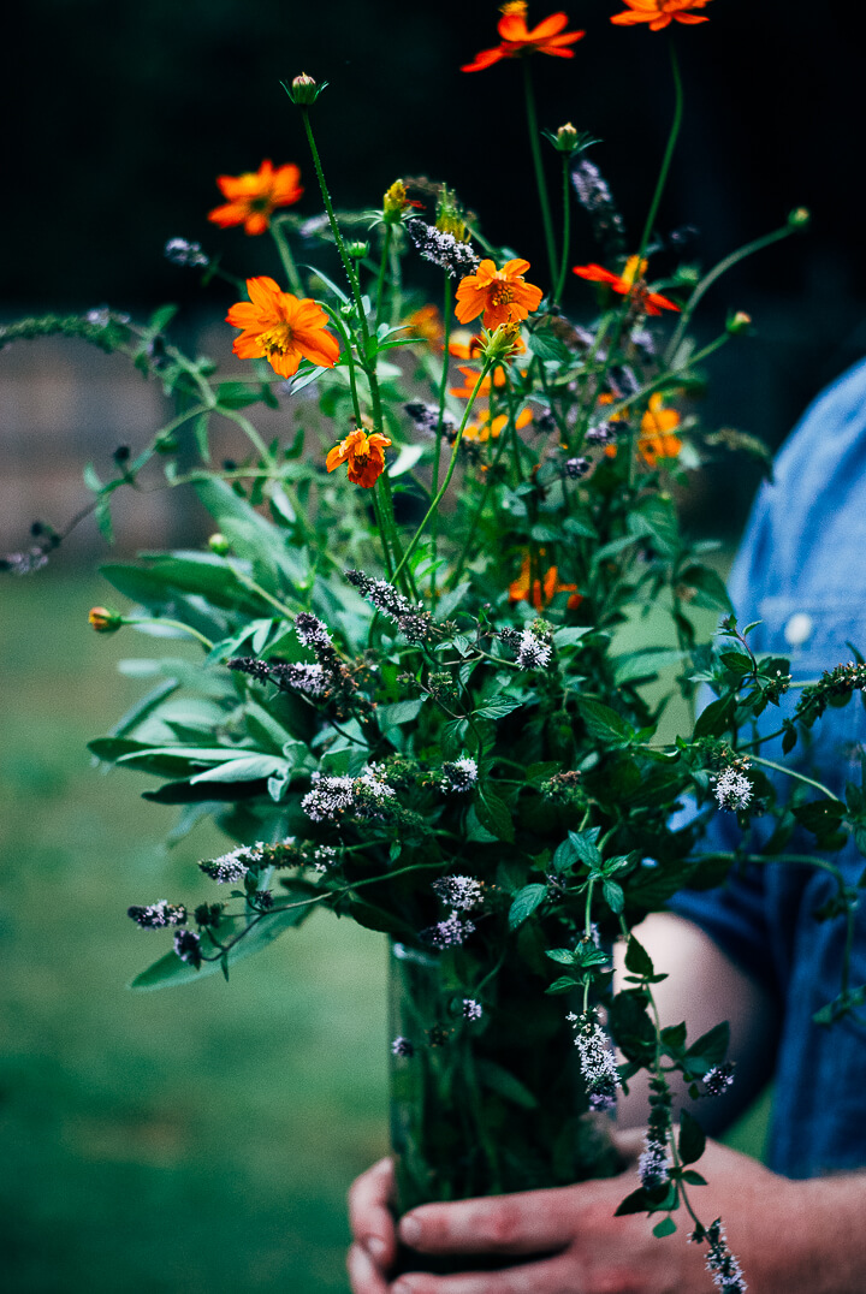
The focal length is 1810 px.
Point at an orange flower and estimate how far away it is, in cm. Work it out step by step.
Pixel: (282, 328)
Edges: (236, 304), (337, 358)
Span in the image = sqrt((337 - 236)^2 + (358 - 304)^2) = 115 px
Physical span: about 4.2 cm
Distance = focal length * physical span / span in the image = 1810 * 4.2 / 115 = 66.1 cm
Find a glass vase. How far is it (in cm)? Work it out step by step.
Pixel: (482, 1086)
Edges: (446, 951), (502, 1264)
Span in the image = sqrt((502 - 446)^2 + (1264 - 951)^2) = 318 px
Physical span: about 14.5 cm
Distance = focal length * physical span / span in the image = 1810 * 14.5 / 318 = 82.5 cm
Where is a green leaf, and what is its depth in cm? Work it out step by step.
Pixel: (235, 954)
Edges: (131, 987), (313, 906)
Span in the image = sqrt((313 - 131)^2 + (987 - 906)^2) = 199 px
Physical span: about 8.7 cm
Distance = focal length * physical span / span in the image = 1810 * 8.7 / 199 = 79.1 cm
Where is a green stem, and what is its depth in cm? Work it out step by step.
Pixel: (440, 435)
Edges: (433, 603), (448, 274)
Span in the image = sqrt((448 - 433)^2 + (603 - 274)^2) = 329 px
Physical span: about 13.2 cm
Distance = focal length * physical span / span in the image = 1810 * 13.2 / 329 = 72.6 cm
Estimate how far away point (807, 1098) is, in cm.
104.8
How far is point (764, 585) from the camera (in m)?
1.09
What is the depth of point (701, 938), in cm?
105.8
